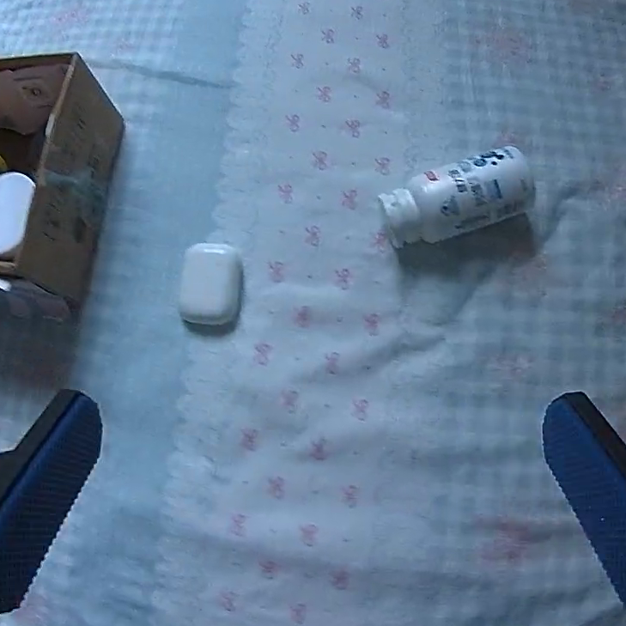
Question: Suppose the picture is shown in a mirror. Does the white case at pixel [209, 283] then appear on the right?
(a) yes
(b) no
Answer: (a)

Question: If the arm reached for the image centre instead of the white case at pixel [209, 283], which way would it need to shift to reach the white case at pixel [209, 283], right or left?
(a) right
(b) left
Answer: (b)

